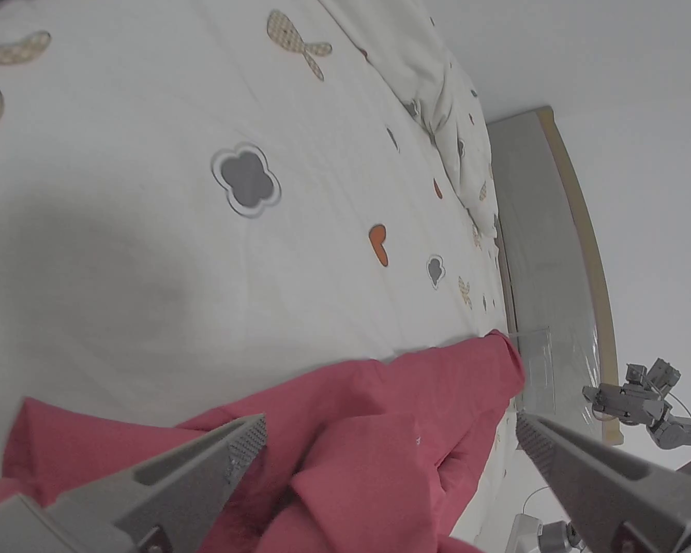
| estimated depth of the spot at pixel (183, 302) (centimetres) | 12 |
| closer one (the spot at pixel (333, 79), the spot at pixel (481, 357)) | spot at pixel (333, 79) |
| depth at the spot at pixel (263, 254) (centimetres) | 16 |
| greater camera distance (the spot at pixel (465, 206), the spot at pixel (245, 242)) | spot at pixel (465, 206) |
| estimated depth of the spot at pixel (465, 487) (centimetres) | 25 |
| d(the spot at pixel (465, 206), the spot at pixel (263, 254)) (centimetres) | 58 |
